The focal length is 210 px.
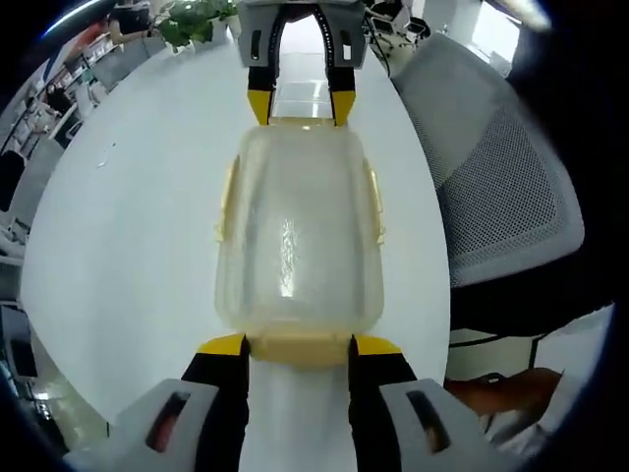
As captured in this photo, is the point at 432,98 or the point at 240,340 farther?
the point at 432,98

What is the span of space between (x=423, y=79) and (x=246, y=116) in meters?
0.346

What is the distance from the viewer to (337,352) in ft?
0.367

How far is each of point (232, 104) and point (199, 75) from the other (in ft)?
0.883

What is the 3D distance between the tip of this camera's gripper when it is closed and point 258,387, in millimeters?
98

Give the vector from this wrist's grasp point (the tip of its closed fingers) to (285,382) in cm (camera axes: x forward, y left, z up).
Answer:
(2.8, 1.8, -7.6)

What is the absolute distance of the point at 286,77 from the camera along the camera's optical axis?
0.318 m

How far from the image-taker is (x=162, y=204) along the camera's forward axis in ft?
0.712

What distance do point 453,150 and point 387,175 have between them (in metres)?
0.138

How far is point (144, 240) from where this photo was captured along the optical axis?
0.658ft

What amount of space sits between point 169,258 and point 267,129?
17.1cm

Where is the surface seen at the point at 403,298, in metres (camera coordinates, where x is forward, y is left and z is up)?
(0.177, -0.089, -0.056)

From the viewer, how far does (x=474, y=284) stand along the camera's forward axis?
0.182 m

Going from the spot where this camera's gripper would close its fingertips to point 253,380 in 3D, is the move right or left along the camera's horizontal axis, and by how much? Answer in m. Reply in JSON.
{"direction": "left", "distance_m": 0.048}

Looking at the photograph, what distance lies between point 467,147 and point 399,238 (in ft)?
0.614

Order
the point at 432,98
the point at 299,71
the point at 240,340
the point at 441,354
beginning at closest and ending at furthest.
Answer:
the point at 240,340
the point at 441,354
the point at 432,98
the point at 299,71

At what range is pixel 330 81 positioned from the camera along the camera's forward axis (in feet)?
0.449

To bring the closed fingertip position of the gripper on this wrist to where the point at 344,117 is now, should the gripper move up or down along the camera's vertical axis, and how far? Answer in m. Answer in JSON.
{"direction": "up", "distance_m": 0.163}

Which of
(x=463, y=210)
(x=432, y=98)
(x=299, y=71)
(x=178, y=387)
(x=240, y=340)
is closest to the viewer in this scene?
(x=178, y=387)

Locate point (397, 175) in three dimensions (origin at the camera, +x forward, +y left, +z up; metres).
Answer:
(0.224, -0.105, 0.075)

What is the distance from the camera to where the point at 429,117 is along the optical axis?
0.911 ft

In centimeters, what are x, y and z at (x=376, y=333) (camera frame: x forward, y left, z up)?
(16.5, -6.1, -8.5)

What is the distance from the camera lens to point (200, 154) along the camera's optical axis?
0.796ft

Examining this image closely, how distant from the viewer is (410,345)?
6.33 inches

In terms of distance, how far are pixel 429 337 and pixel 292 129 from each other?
24.4 centimetres

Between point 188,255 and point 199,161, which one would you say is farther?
point 199,161

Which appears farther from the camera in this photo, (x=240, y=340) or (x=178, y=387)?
(x=240, y=340)
